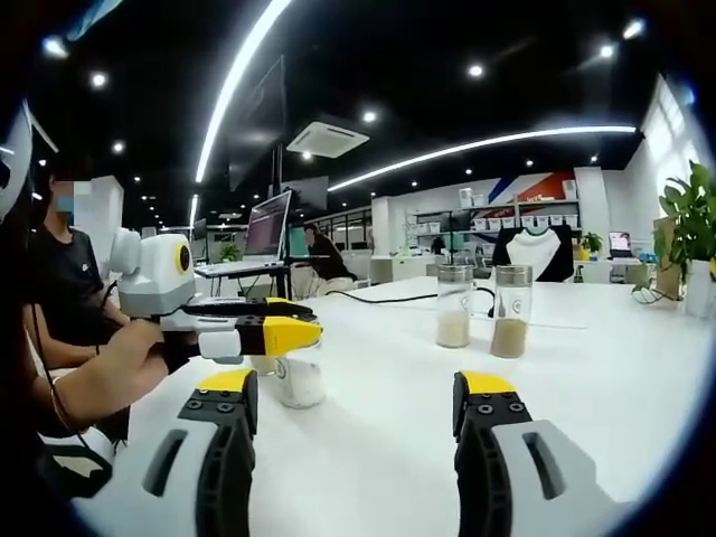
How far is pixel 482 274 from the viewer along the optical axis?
405.3 cm

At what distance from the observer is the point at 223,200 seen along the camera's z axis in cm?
505.6

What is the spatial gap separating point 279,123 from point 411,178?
5468 mm

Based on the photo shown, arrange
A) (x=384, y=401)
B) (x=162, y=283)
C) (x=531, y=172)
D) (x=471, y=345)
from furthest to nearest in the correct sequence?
(x=531, y=172)
(x=471, y=345)
(x=384, y=401)
(x=162, y=283)

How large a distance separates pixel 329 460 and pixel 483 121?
4.13 meters

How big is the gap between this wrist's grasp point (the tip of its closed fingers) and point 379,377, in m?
0.15

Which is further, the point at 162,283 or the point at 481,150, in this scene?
the point at 481,150

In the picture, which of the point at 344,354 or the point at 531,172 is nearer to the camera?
the point at 344,354

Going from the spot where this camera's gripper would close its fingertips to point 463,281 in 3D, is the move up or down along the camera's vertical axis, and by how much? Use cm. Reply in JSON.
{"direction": "up", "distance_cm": 3.7}

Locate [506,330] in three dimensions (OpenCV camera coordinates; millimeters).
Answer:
(198, 82, 257)

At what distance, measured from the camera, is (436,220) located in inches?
213.14

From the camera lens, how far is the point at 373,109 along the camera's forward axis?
105.43 inches

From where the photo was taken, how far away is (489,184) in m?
4.62

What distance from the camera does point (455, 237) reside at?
361.6 centimetres

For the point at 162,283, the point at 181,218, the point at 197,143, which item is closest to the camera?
the point at 162,283

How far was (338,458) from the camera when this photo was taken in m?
0.13

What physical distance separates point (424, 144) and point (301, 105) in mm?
2377

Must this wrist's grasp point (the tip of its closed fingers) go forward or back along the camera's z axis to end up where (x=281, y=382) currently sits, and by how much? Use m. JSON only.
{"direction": "forward", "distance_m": 0.067}

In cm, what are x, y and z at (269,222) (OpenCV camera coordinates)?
(-31.6, -17.1, 81.7)

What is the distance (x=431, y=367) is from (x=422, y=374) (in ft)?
0.07

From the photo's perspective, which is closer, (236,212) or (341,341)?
(341,341)

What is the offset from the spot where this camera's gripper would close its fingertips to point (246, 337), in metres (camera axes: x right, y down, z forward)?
(-0.089, -0.006, 0.024)

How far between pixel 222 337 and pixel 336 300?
1.914 feet

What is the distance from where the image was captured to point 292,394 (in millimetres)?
193

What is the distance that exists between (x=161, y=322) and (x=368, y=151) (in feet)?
14.84

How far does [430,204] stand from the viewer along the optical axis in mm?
5477

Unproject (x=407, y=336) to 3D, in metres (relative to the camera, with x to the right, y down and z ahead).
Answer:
(0.090, 0.116, 0.388)
